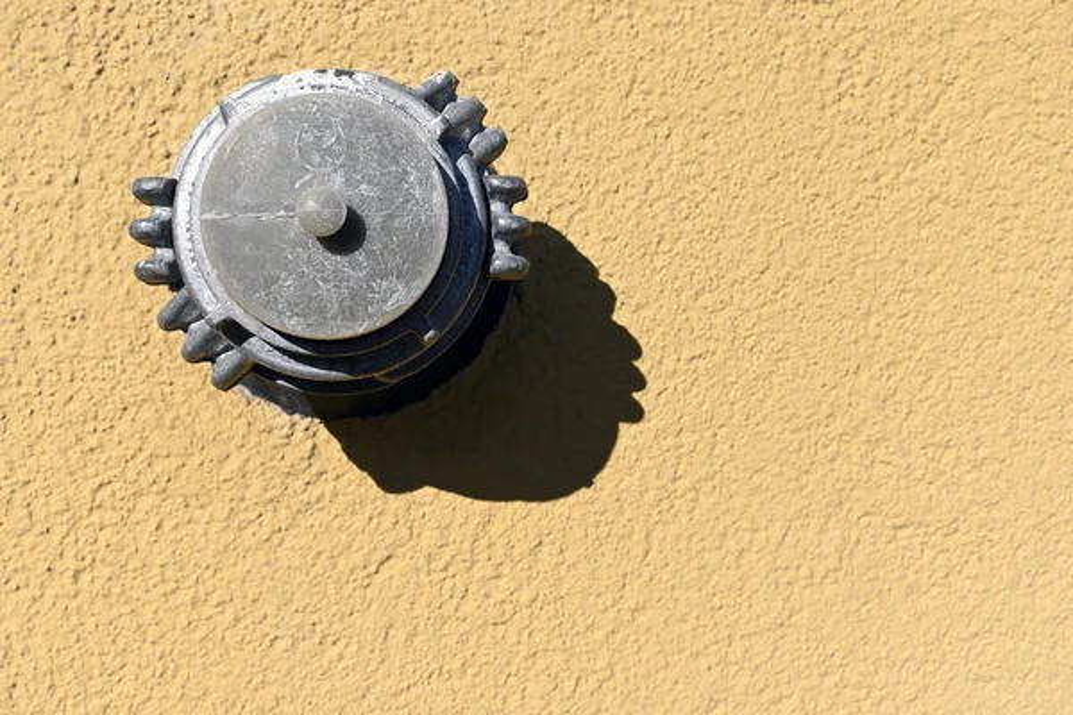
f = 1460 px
width (the round metal cap seen at column 322, row 215):
0.082m
the metal fire hydrant fitting seen at column 335, row 238 camera range:
0.468m
estimated width of the metal fire hydrant fitting seen at column 335, row 238:
0.131m
the round metal cap seen at column 322, row 215 camera distance:
0.457m
